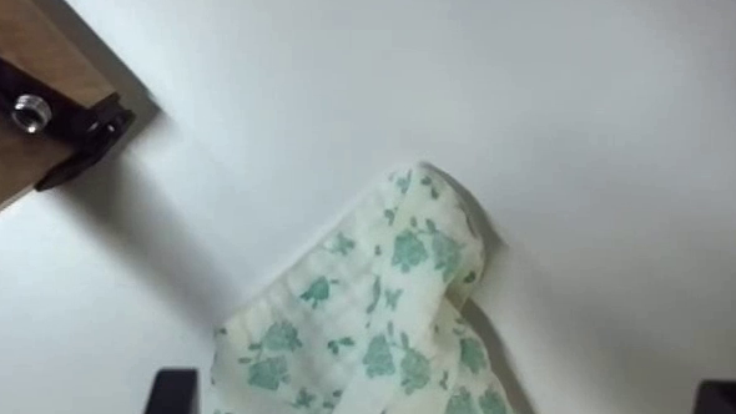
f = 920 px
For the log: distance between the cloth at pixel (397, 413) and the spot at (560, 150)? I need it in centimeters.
That's roughly 10.9cm.

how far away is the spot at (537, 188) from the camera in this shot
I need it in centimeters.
Somewhere near 33.2cm.

